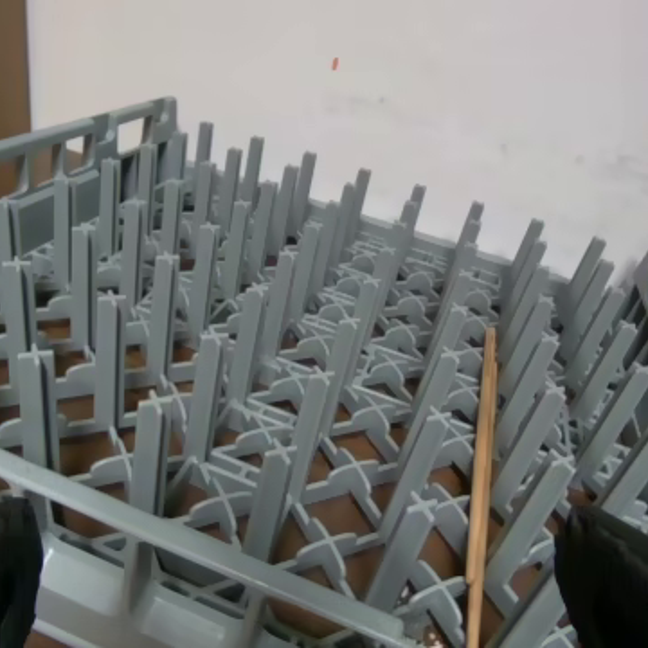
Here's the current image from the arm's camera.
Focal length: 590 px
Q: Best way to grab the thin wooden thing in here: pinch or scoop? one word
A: Pinch
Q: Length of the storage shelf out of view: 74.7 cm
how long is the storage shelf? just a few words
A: 74.7 cm
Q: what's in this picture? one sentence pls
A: A grey plastic rack full of upright pegs, with thin wooden sticks lying among them and dark gripper tips at the lower edges.
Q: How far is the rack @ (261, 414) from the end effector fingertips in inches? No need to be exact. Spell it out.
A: ten inches
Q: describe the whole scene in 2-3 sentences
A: A grey plastic dish rack with rows of upright pegs fills most of the view, sitting on a brown surface with a pale, slightly marked surface behind it. A pair of thin wooden sticks lies between the peg rows on the right. Dark gripper tips show at the lower left and right edges.
